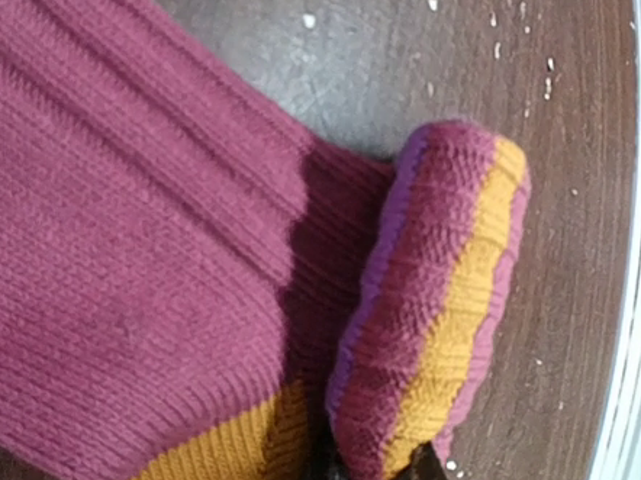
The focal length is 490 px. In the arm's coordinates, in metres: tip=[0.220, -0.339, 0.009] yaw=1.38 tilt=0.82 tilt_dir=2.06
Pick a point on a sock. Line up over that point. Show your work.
Sock: pixel (129, 248)
Going straight down, the gripper lands at: (344, 433)
Error right in the image ~ -0.046 m
Error up in the image ~ 0.043 m
Image right, in the arm's axes = (cos(yaw), sin(yaw)) = (cos(1.38), sin(1.38)) = (0.190, 0.982)
Image up, in the arm's axes = (-sin(yaw), cos(yaw)) = (-0.982, 0.190)
Move = error right * image right + error up * image up = -0.046 * (0.190, 0.982) + 0.043 * (-0.982, 0.190) = (-0.051, -0.037) m
New position = tip + move = (0.220, -0.339) + (-0.051, -0.037) = (0.169, -0.376) m
Length of the move = sqrt((-0.051)**2 + (-0.037)**2) = 0.063 m
Lined up before the move (within 0.02 m)? 0.063 >= 0.02, so no
